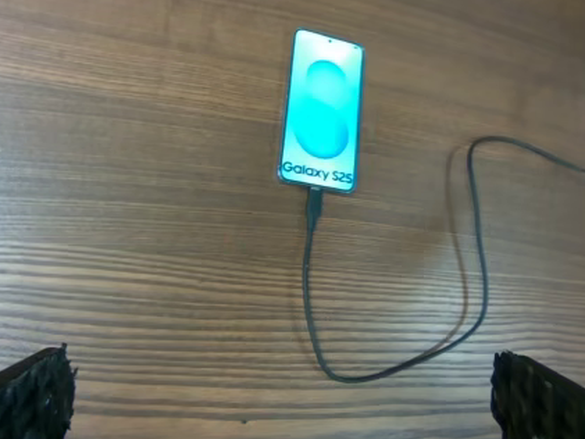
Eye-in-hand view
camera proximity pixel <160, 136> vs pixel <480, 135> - pixel <160, 136>
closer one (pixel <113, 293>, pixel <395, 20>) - pixel <113, 293>
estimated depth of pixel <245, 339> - 35.3 cm
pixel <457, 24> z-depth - 48.2 cm
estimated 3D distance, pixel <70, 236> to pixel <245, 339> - 15.1 cm
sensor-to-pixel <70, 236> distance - 32.4 cm
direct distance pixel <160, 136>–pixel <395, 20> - 26.8 cm
